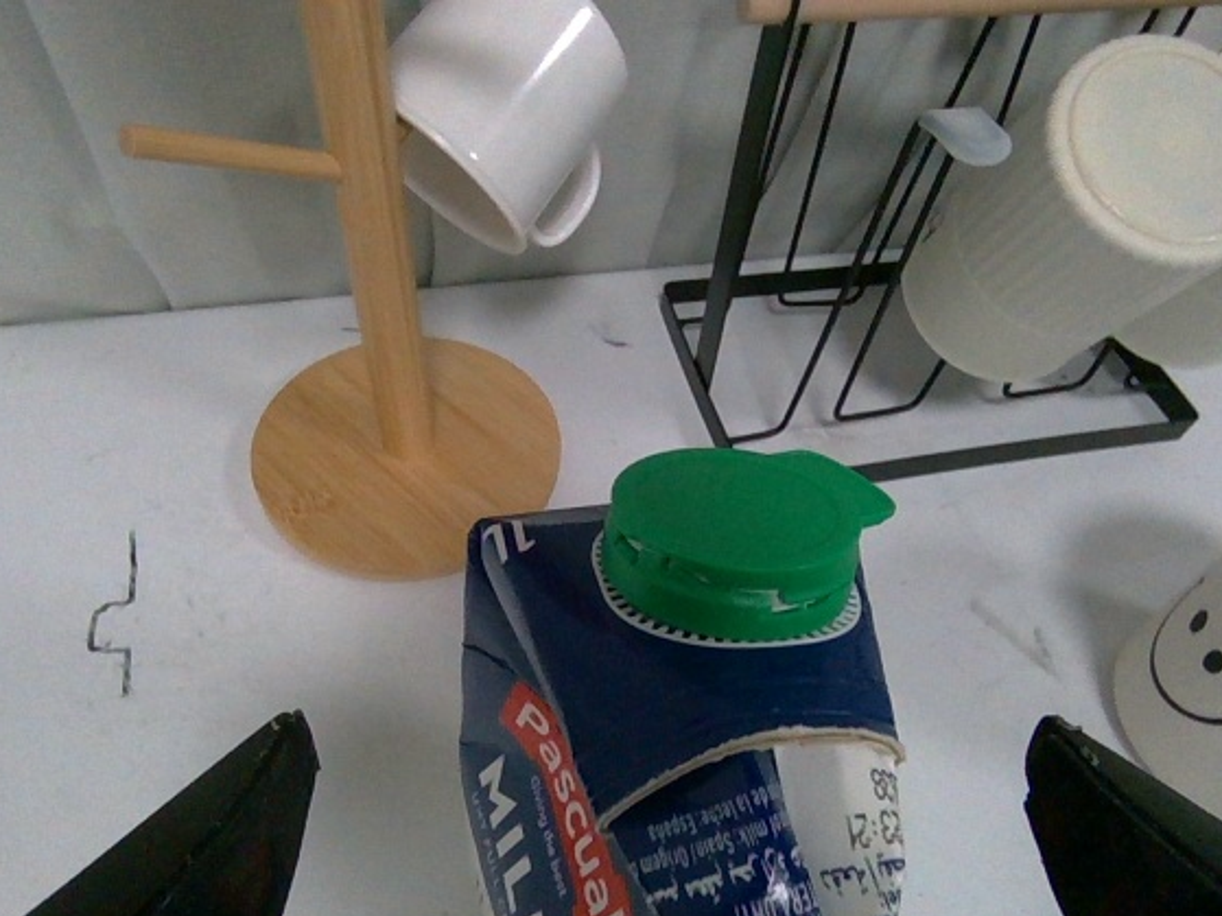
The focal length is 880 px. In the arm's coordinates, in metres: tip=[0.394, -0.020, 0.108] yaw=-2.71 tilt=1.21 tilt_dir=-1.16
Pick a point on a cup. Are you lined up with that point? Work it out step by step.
Cup: at (510, 86)
Spot straight below the gripper: (652, 722)
Error right in the image ≈ -0.028 m
Error up in the image ≈ 0.214 m
Image right, in the arm's axes = (cos(yaw), sin(yaw)) = (cos(-2.71), sin(-2.71)) = (-0.908, -0.418)
Image up, in the arm's axes = (-sin(yaw), cos(yaw)) = (0.418, -0.908)
Move = error right × image right + error up × image up = -0.028 × (-0.908, -0.418) + 0.214 × (0.418, -0.908) = (0.115, -0.183) m
New position = tip + move = (0.394, -0.020) + (0.115, -0.183) = (0.509, -0.203) m
Distance to move = √(0.115² + (-0.183)²) = 0.216 m
Lined up (within 0.02 m)? 0.216 ≥ 0.02, so no
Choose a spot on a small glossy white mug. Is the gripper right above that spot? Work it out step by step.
Small glossy white mug: at (1194, 676)
Spot straight below the gripper: (652, 722)
Error right in the image ≈ 0.195 m
Error up in the image ≈ 0.094 m
Image right, in the arm's axes = (cos(yaw), sin(yaw)) = (cos(-2.71), sin(-2.71)) = (-0.908, -0.418)
Image up, in the arm's axes = (-sin(yaw), cos(yaw)) = (0.418, -0.908)
Move = error right × image right + error up × image up = 0.195 × (-0.908, -0.418) + 0.094 × (0.418, -0.908) = (-0.138, -0.167) m
New position = tip + move = (0.394, -0.020) + (-0.138, -0.167) = (0.256, -0.187) m
Distance to move = √((-0.138)² + (-0.167)²) = 0.217 m
Lined up (within 0.02 m)? 0.217 ≥ 0.02, so no
